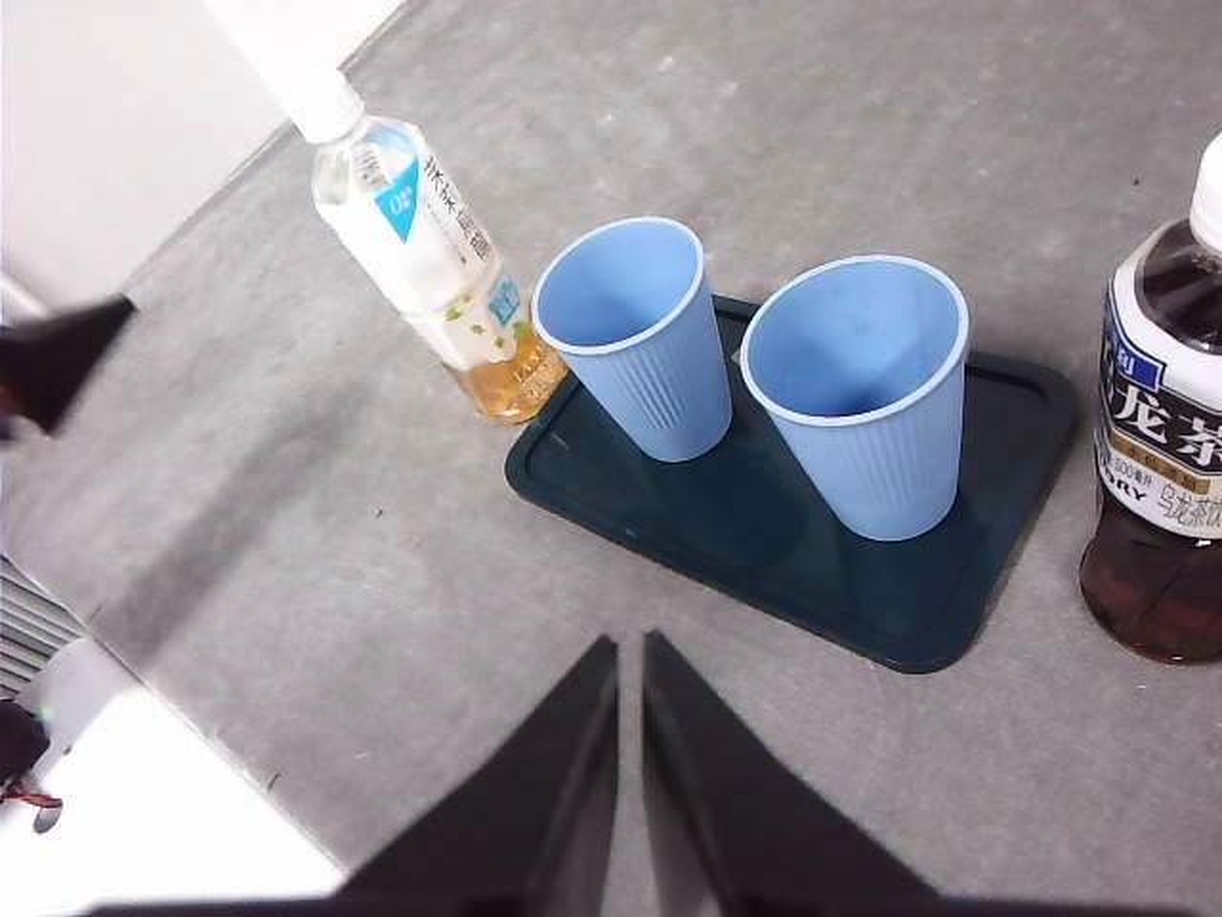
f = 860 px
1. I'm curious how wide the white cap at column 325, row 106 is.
approximately 1.1 inches
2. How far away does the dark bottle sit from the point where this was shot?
approximately 10.8 inches
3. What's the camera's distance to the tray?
approximately 16.7 inches
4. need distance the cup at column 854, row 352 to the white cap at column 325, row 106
approximately 9.5 inches
